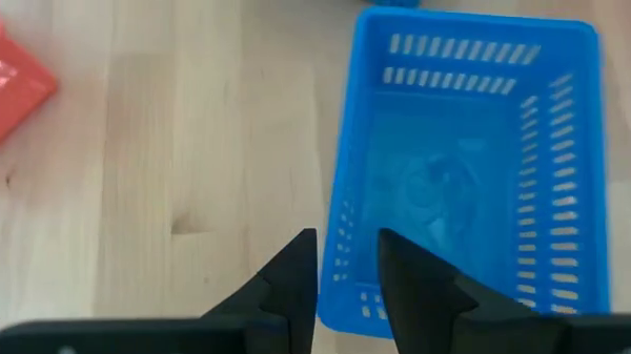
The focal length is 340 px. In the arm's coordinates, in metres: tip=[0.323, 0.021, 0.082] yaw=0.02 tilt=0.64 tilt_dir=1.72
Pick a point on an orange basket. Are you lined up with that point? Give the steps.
Orange basket: pixel (20, 84)
Where the gripper would land if it went straight down: (353, 259)
Gap right in the image ~ -0.202 m
Gap up in the image ~ 0.104 m
Image right, in the arm's axes = (cos(yaw), sin(yaw)) = (cos(0.02), sin(0.02)) = (1.000, 0.020)
Image up, in the arm's axes = (-sin(yaw), cos(yaw)) = (-0.020, 1.000)
Move = gap right * image right + gap up * image up = -0.202 * (1.000, 0.020) + 0.104 * (-0.020, 1.000) = (-0.204, 0.100) m
Goal = tip + move = (0.323, 0.021) + (-0.204, 0.100) = (0.119, 0.121) m
Distance to move = sqrt((-0.204)**2 + 0.100**2) = 0.227 m
Lined up (within 0.02 m)? 0.227 >= 0.02, so no
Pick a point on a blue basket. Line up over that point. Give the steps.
Blue basket: pixel (471, 155)
Where the gripper would land if it went straight down: (353, 259)
Gap right in the image ~ 0.070 m
Gap up in the image ~ 0.062 m
Image right, in the arm's axes = (cos(yaw), sin(yaw)) = (cos(0.02), sin(0.02)) = (1.000, 0.020)
Image up, in the arm's axes = (-sin(yaw), cos(yaw)) = (-0.020, 1.000)
Move = gap right * image right + gap up * image up = 0.070 * (1.000, 0.020) + 0.062 * (-0.020, 1.000) = (0.069, 0.063) m
Goal = tip + move = (0.323, 0.021) + (0.069, 0.063) = (0.392, 0.084) m
Distance to move = sqrt(0.069**2 + 0.063**2) = 0.093 m
Lined up before the move (within 0.02 m)? 0.093 >= 0.02, so no
